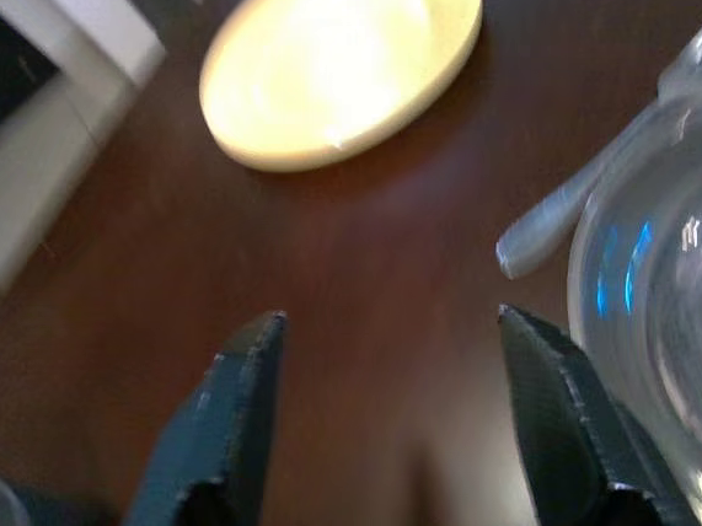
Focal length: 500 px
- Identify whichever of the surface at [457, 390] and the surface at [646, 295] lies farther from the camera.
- the surface at [457, 390]
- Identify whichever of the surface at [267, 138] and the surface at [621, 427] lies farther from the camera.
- the surface at [267, 138]
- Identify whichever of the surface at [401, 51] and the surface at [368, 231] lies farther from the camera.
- the surface at [401, 51]
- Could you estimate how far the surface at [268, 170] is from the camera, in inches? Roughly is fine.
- about 13 in
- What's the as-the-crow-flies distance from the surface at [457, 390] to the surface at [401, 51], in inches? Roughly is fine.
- about 9 in
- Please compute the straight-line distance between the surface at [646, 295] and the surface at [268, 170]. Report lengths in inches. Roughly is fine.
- about 9 in
